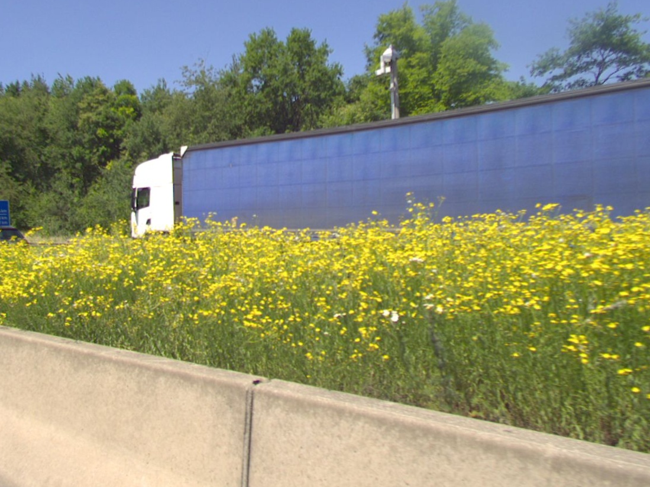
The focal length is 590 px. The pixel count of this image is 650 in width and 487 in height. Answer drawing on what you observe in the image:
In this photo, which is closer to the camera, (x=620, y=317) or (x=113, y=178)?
(x=620, y=317)

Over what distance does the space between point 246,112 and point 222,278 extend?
47207mm

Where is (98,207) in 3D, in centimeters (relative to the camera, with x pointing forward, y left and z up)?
(5531, 2213, 336)

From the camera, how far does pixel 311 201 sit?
15.5 meters

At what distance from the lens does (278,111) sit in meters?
48.1

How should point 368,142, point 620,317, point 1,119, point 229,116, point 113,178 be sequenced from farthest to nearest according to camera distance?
point 1,119, point 113,178, point 229,116, point 368,142, point 620,317

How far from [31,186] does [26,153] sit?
4.03m

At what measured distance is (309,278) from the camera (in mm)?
3037

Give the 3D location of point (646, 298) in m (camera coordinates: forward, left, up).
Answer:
(2.31, -1.15, -0.19)

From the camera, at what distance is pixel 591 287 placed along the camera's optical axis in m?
2.43

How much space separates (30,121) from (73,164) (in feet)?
48.7

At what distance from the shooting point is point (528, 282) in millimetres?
2388

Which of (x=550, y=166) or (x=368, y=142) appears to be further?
(x=368, y=142)

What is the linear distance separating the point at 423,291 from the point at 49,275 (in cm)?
291

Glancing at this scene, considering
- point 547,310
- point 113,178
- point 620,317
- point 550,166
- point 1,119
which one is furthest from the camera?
point 1,119

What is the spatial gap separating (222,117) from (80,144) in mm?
19410

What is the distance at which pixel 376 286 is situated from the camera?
3.06 metres

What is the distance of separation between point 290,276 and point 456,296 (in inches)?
34.1

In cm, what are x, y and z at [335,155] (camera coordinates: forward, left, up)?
(1514, -22, 220)

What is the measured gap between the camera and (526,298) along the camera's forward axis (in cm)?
244

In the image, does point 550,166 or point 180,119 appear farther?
point 180,119

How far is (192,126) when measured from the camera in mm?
56909

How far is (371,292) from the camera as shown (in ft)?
10.7
